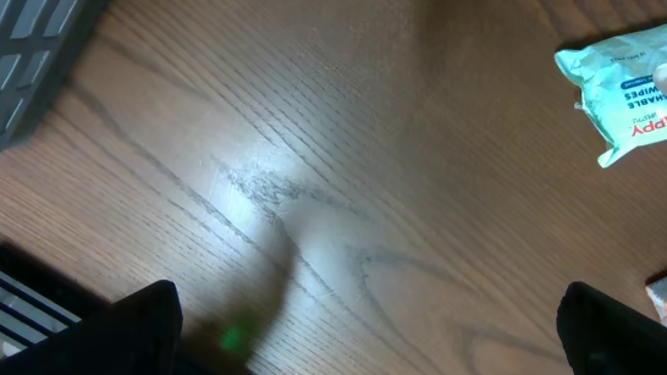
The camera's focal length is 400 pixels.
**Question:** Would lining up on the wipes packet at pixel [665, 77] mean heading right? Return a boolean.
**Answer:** true

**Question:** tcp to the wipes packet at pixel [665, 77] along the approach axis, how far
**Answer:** 16.7 centimetres from the fingertips.

